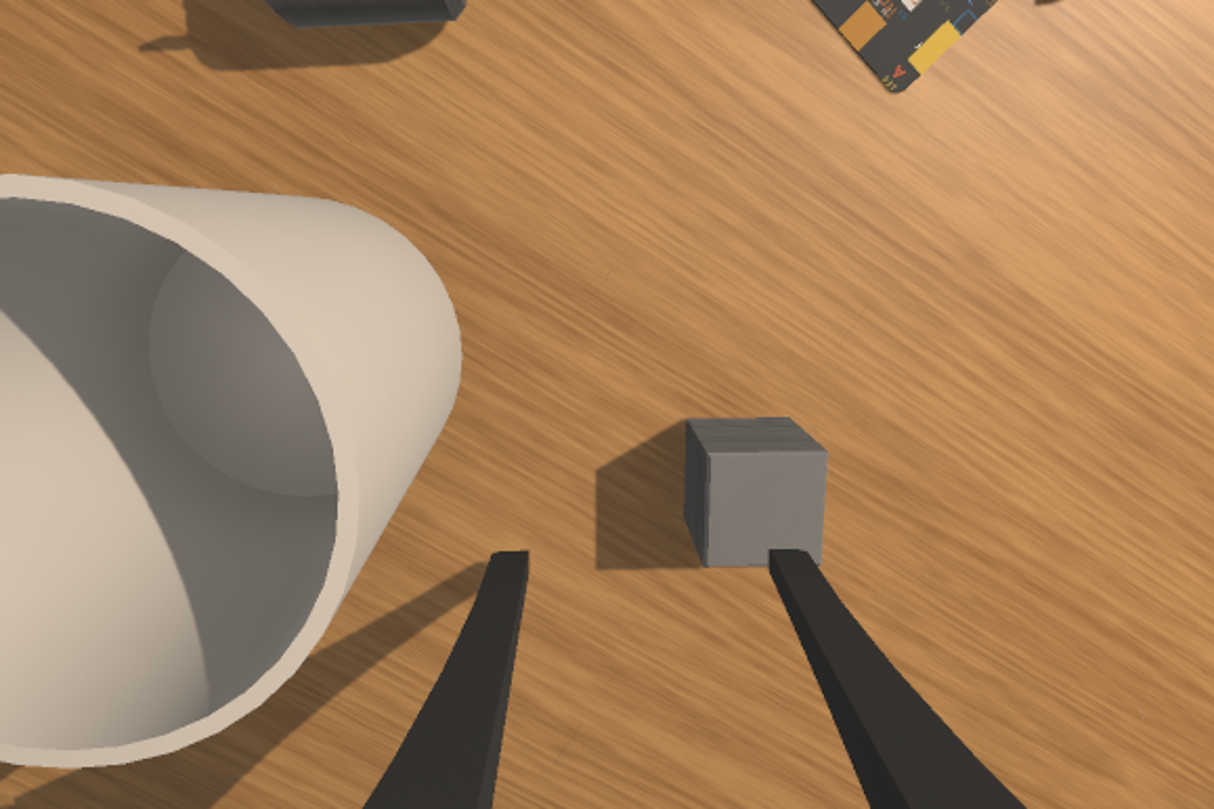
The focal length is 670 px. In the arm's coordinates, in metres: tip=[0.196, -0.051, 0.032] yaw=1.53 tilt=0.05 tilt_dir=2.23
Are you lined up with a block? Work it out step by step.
Block: at (753, 489)
Going straight down, the gripper lands at: (619, 440)
Offset right in the image ≈ 0.031 m
Offset up in the image ≈ -0.003 m
Image right, in the arm's axes = (cos(yaw), sin(yaw)) = (cos(1.53), sin(1.53)) = (0.041, 0.999)
Image up, in the arm's axes = (-sin(yaw), cos(yaw)) = (-0.999, 0.041)
Move = offset right × image right + offset up × image up = 0.031 × (0.041, 0.999) + (-0.003) × (-0.999, 0.041) = (0.004, 0.031) m
Goal = tip + move = (0.196, -0.051) + (0.004, 0.031) = (0.200, -0.020) m
Distance to move = √(0.004² + 0.031²) = 0.031 m
Lined up (within 0.02 m)? 0.031 ≥ 0.02, so no
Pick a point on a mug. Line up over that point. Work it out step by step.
Mug: at (154, 451)
Going straight down, the gripper lands at: (619, 440)
Offset right in the image ≈ -0.122 m
Offset up in the image ≈ 0.005 m
Image right, in the arm's axes = (cos(yaw), sin(yaw)) = (cos(1.53), sin(1.53)) = (0.041, 0.999)
Image up, in the arm's axes = (-sin(yaw), cos(yaw)) = (-0.999, 0.041)
Move = offset right × image right + offset up × image up = -0.122 × (0.041, 0.999) + 0.005 × (-0.999, 0.041) = (-0.010, -0.122) m
Goal = tip + move = (0.196, -0.051) + (-0.010, -0.122) = (0.186, -0.173) m
Distance to move = √((-0.010)² + (-0.122)²) = 0.122 m
Lined up to begin with (within 0.02 m)? 0.122 ≥ 0.02, so no
